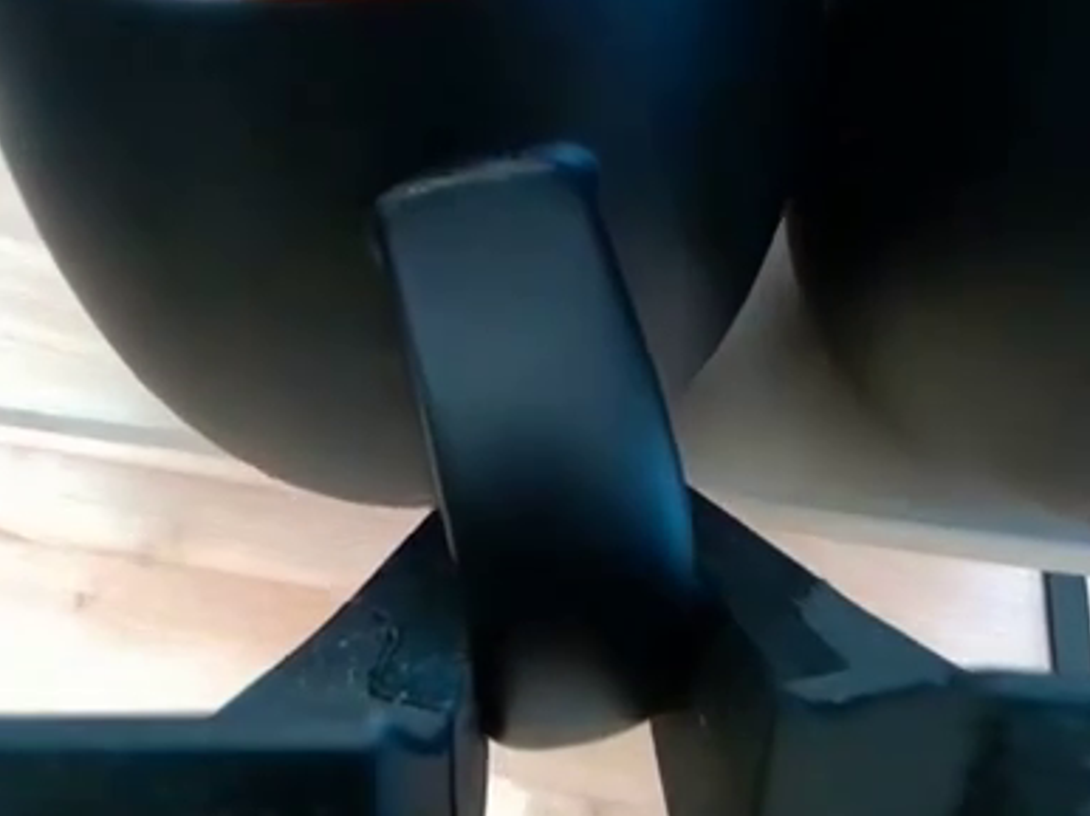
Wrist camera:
In this image, the depth of the handle seen at (532, 368) is roughly 0.073 m.
The estimated depth of the black mug seen at (393, 91) from the camera is 0.076 m.
The estimated width of the handle seen at (532, 368) is 0.019 m.
